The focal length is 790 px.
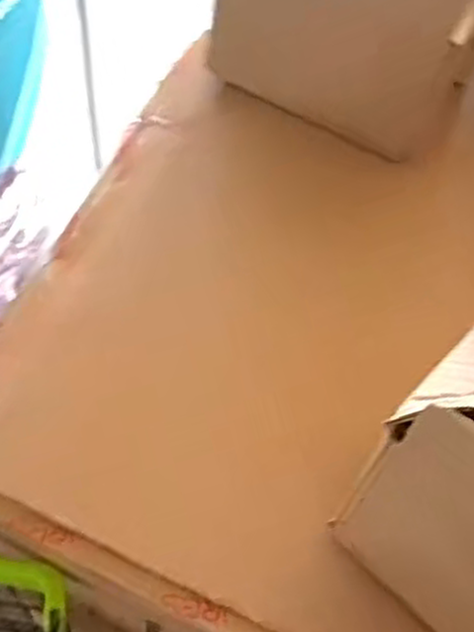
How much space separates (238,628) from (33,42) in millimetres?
775

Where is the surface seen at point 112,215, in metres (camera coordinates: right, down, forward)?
(-0.102, -0.082, 0.643)

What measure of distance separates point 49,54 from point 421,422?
2.689 feet

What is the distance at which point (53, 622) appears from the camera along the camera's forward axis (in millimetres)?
535

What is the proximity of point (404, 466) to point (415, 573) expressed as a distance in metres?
0.095

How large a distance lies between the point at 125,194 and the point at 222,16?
16.9 cm

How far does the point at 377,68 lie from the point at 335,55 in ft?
0.116

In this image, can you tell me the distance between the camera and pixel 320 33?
0.639 meters

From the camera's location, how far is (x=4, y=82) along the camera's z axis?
0.999 m

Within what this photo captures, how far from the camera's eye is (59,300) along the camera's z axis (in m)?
0.597

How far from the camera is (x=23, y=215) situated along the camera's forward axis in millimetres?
1117

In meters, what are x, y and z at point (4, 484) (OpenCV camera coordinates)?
(-0.152, 0.110, 0.509)

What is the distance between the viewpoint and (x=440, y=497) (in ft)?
1.350

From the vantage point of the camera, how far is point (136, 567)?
0.499 metres

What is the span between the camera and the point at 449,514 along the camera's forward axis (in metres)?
0.415

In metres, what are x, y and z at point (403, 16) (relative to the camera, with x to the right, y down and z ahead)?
(0.123, -0.223, 0.597)

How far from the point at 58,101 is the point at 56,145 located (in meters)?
0.067

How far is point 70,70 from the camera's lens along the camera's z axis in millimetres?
1062
